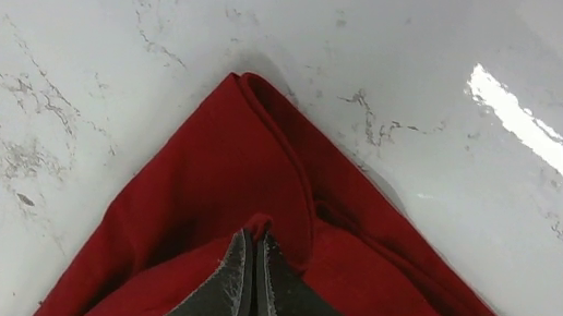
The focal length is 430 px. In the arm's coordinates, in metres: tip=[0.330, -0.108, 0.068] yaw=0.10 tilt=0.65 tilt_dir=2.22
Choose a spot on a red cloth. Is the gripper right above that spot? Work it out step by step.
Red cloth: at (246, 158)
Spot straight below the gripper: (295, 200)
Gap right in the picture: about -0.023 m
Gap up in the picture: about 0.017 m
Picture right, in the arm's axes = (cos(yaw), sin(yaw)) = (cos(0.10), sin(0.10)) = (0.995, 0.100)
Picture up, in the arm's axes = (-sin(yaw), cos(yaw)) = (-0.100, 0.995)
Move = gap right * picture right + gap up * picture up = -0.023 * (0.995, 0.100) + 0.017 * (-0.100, 0.995) = (-0.025, 0.015) m
Goal = tip + move = (0.330, -0.108) + (-0.025, 0.015) = (0.305, -0.093) m
Distance to move = sqrt((-0.025)^2 + 0.015^2) = 0.029 m
Lined up (within 0.02 m)? 0.029 >= 0.02, so no
